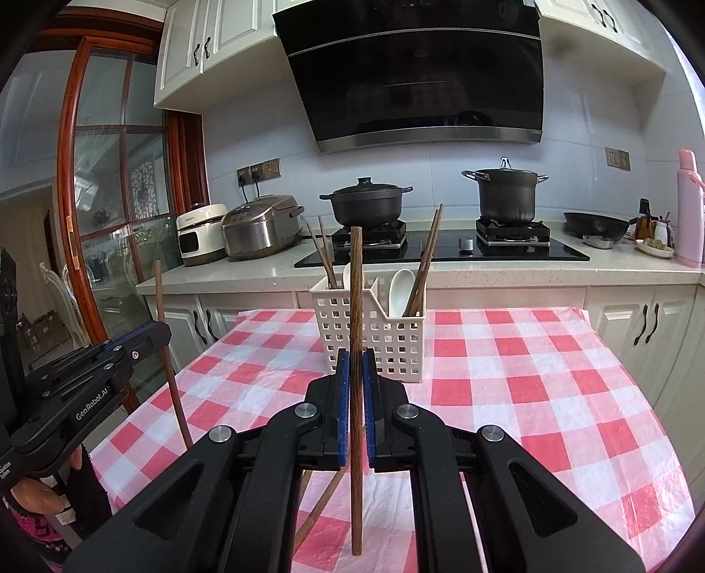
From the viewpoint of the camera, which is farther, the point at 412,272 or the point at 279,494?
the point at 412,272

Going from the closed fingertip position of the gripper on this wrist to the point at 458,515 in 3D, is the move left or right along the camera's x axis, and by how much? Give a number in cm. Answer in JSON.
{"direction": "right", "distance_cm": 2.1}

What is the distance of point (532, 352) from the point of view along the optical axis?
1.248 feet

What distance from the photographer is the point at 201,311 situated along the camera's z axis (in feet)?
2.674

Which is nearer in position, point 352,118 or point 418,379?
point 418,379

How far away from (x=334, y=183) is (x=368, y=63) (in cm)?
55.3

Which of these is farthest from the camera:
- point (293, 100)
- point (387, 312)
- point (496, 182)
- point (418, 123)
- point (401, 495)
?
point (293, 100)

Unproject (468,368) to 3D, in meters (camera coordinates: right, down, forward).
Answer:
(0.176, 0.118, 0.382)

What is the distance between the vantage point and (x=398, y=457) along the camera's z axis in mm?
67

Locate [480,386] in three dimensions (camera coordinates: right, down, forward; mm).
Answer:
(178, 133, 339)

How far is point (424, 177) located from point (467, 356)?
2.792 ft

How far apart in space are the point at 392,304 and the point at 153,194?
1.468 metres

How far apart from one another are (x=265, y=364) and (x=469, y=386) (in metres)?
0.345

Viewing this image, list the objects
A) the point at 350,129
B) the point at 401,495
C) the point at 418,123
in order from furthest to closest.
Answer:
1. the point at 350,129
2. the point at 418,123
3. the point at 401,495

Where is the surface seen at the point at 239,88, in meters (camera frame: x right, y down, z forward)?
(-0.562, -0.995, 0.972)

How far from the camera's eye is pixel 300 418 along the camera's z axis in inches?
2.97

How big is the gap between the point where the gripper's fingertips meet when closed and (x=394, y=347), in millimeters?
237

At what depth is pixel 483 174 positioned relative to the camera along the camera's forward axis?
2.223 feet

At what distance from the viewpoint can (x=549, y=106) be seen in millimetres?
739

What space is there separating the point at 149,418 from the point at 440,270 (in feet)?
2.040

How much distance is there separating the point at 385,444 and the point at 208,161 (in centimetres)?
163.4

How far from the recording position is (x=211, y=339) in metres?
0.850

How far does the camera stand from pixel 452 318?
0.543 metres

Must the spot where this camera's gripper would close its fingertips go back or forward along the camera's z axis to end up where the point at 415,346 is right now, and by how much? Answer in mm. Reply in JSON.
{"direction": "forward", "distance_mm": 219}

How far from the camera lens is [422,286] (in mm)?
374

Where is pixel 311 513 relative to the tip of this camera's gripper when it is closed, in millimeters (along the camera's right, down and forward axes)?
(-42, 175, 64)

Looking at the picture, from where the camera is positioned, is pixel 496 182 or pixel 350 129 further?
pixel 350 129
